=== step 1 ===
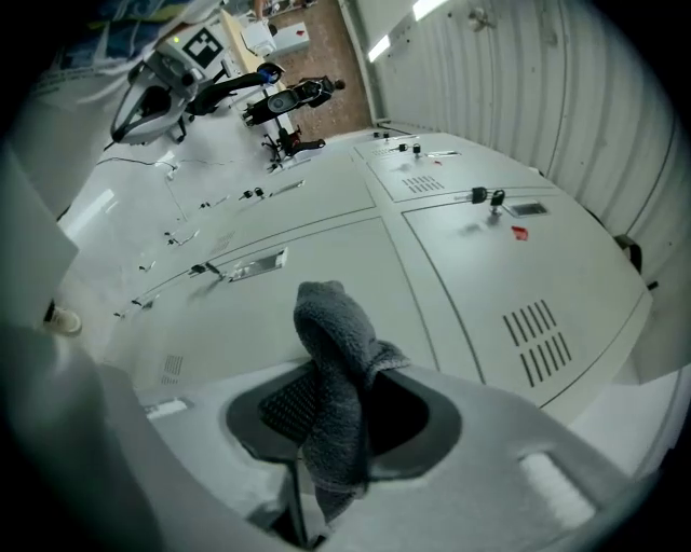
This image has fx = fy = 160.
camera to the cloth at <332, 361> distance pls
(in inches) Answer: I'd say 3.5 inches.
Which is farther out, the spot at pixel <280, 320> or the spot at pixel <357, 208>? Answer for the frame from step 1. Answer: I think the spot at pixel <357, 208>.
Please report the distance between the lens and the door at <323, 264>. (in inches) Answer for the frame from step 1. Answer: 7.7 inches from the camera.
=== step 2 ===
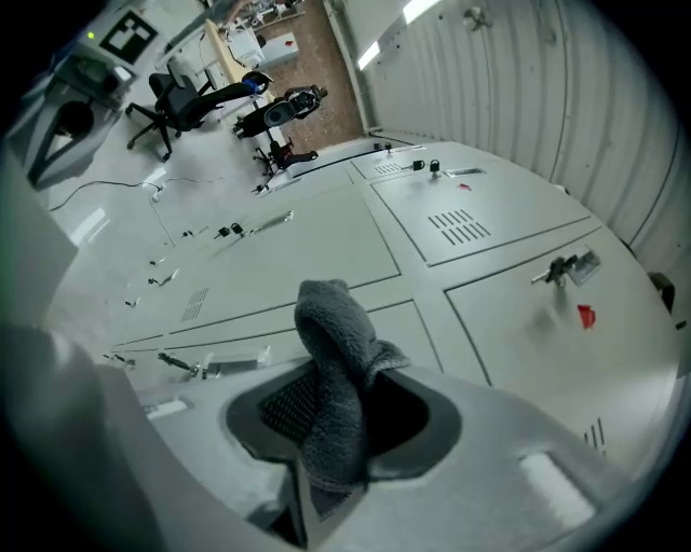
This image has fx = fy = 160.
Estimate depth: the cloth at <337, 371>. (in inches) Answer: Roughly 3.3 inches from the viewpoint.
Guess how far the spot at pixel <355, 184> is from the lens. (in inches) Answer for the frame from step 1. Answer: The spot at pixel <355, 184> sits about 12.4 inches away.
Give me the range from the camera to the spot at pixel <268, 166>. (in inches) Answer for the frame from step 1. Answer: Approximately 103.6 inches.
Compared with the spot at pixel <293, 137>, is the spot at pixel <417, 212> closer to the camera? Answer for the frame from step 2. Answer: Yes
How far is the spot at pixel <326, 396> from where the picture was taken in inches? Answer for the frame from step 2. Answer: Estimated at 3.1 inches.
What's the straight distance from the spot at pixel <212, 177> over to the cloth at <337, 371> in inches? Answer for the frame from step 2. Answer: My estimate is 94.3 inches.
